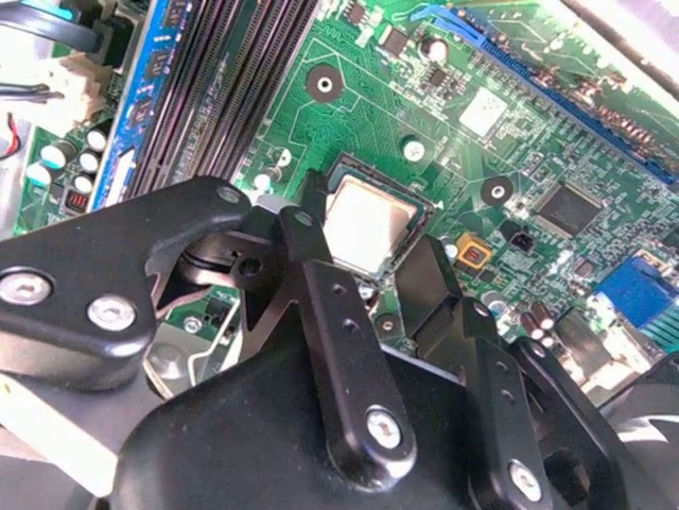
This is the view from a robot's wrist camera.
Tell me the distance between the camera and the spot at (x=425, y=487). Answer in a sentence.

That's 7 centimeters.

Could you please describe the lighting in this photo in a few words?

Bright, with some glare

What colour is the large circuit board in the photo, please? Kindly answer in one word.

Green

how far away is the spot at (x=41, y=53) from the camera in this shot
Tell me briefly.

14 centimeters or so.

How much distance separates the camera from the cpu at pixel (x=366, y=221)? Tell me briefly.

Around 16 centimeters.

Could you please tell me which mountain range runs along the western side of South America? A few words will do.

The Andes

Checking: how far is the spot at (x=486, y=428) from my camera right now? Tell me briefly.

8 centimeters from the camera.

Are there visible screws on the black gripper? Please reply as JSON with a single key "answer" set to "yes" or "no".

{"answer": "yes"}

